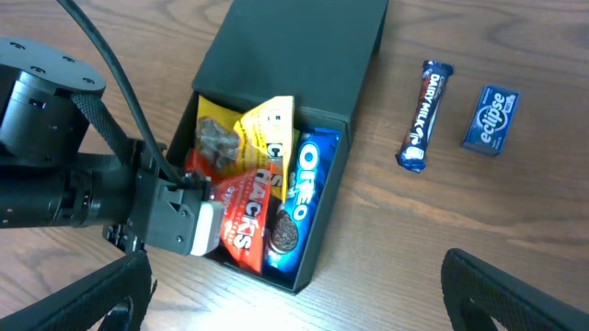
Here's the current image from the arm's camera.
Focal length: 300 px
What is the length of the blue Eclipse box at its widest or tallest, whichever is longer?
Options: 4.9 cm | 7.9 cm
7.9 cm
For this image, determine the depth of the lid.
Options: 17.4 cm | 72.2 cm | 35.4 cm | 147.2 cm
35.4 cm
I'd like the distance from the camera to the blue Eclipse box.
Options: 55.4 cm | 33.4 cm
33.4 cm
